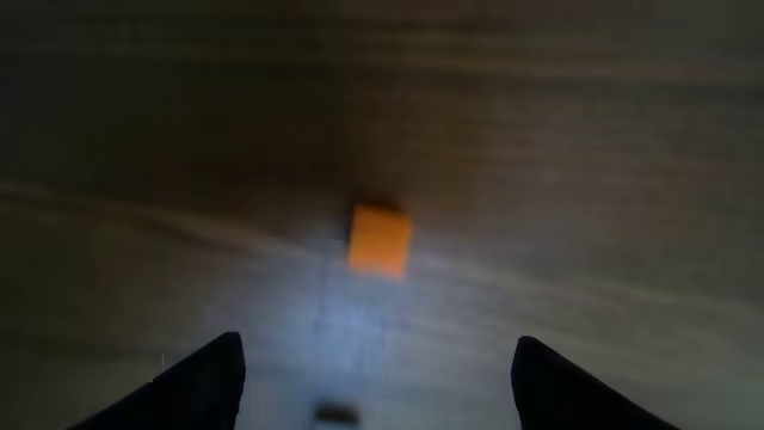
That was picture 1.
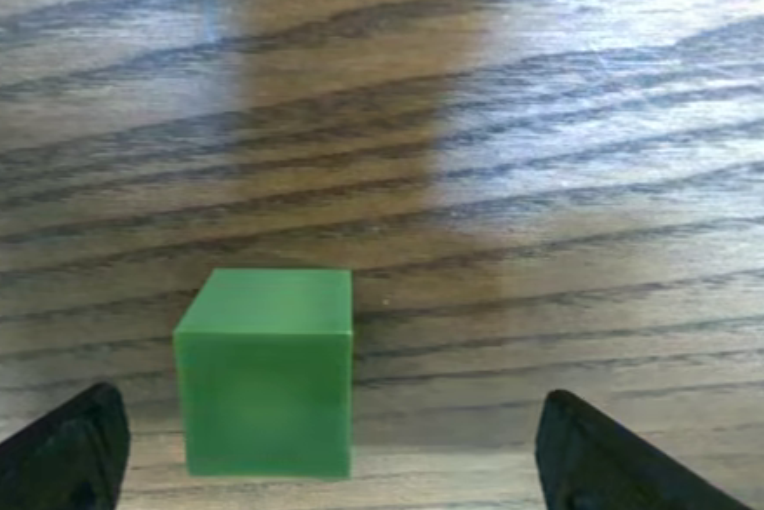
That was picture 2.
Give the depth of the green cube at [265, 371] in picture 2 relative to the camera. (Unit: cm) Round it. 8
